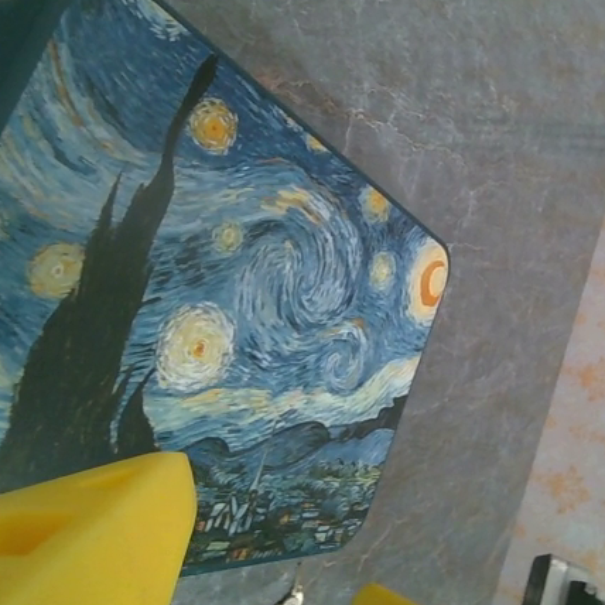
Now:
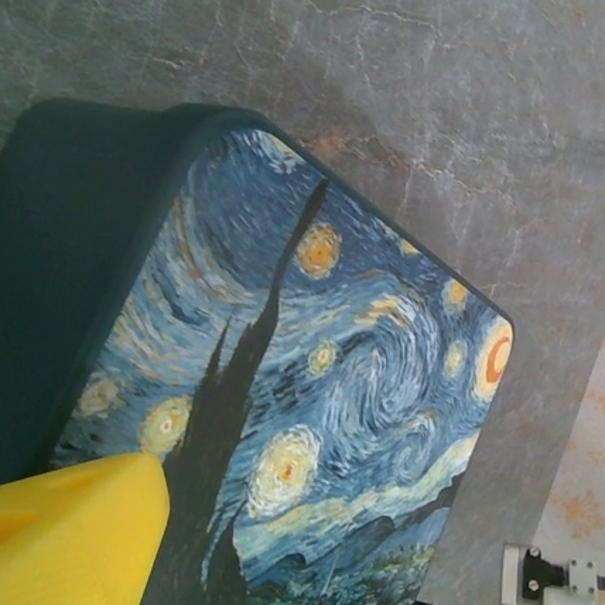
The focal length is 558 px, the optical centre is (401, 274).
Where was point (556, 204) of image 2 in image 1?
[511, 169]
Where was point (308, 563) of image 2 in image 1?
[232, 452]
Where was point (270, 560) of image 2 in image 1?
[188, 438]
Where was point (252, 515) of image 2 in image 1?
[162, 385]
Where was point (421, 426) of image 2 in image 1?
[350, 334]
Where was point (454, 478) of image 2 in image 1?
[395, 400]
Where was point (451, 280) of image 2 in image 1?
[369, 188]
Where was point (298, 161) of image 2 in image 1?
[183, 32]
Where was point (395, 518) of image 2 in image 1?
[329, 426]
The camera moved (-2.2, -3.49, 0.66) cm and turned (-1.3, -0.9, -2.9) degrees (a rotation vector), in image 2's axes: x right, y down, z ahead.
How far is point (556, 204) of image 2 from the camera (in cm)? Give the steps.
Match in image 1: (511, 169)
Lens distortion: small
Corrected for the turn = (511, 169) rotated by (1.3, 0.9, 2.9) degrees = (526, 161)
Disparity in y = 161 - 204 = -43 px
Pixels from centre = 161 - 274 = -113 px
Depth = (focal length * move down - pixels from centre * move ahead) / disparity = (558 * (-3.49) - (-113) * 0.66) / (-43) = (-1947.42 - (-74.58)) / (-43) = -1872.84 / (-43) = 43.6 cm
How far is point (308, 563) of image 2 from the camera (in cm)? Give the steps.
Match in image 1: (232, 452)
Lens distortion: small
Corrected for the turn = (232, 452) rotated by (1.3, 0.9, 2.9) degrees = (234, 429)
Disparity in y = 429 - 563 = -134 px
Pixels from centre = 429 - 274 = 155 px
Depth = (focal length * move down - pixels from centre * move ahead) / disparity = (558 * (-3.49) - 155 * 0.66) / (-134) = (-1947.42 - 102.3) / (-134) = -2049.72 / (-134) = 15.3 cm
